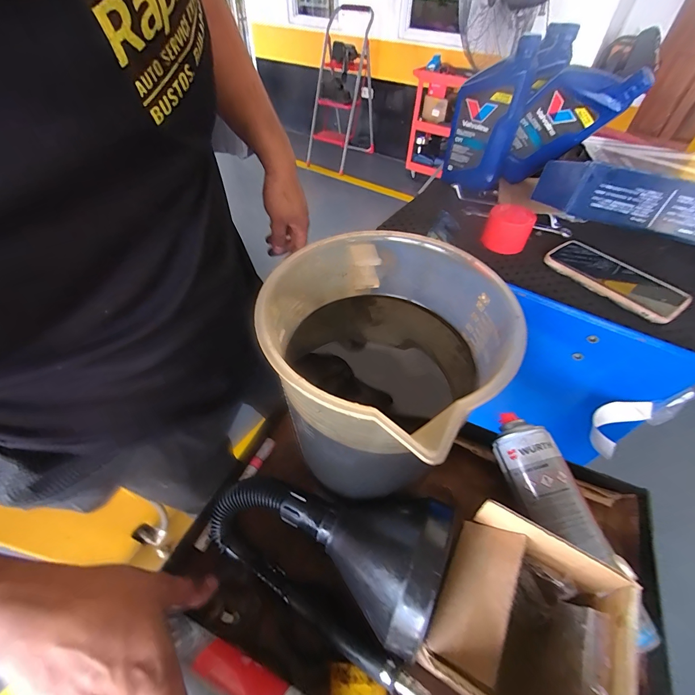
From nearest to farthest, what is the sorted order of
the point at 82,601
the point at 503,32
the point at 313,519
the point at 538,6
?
the point at 82,601, the point at 313,519, the point at 538,6, the point at 503,32

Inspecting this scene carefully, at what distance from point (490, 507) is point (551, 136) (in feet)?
1.94

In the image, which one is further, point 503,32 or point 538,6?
point 503,32

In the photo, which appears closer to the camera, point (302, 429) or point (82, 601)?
point (82, 601)

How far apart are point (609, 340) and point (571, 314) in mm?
51

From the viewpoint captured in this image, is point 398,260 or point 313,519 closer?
point 313,519

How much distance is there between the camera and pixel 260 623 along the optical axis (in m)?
0.34

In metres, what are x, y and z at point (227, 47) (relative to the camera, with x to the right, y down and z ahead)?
(-0.131, -0.327, 0.370)

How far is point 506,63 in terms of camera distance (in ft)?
1.68

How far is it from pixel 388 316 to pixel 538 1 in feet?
7.30

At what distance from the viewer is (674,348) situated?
373 mm

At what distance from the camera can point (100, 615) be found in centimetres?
22.8

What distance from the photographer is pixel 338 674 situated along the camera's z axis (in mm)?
284

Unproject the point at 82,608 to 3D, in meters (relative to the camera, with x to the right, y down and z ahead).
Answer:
(-0.176, 0.173, 0.225)

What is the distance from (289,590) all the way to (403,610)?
0.12 m

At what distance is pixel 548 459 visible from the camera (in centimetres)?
35.7

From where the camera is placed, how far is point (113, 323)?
24.6 centimetres

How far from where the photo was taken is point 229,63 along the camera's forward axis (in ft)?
1.25

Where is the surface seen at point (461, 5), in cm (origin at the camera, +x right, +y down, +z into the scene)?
(67.1, -201.5, 199.5)

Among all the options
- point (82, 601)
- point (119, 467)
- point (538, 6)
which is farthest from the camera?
point (538, 6)

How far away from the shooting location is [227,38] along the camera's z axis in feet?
1.19

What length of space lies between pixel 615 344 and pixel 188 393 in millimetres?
518

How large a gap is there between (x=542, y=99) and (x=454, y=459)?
24.12 inches
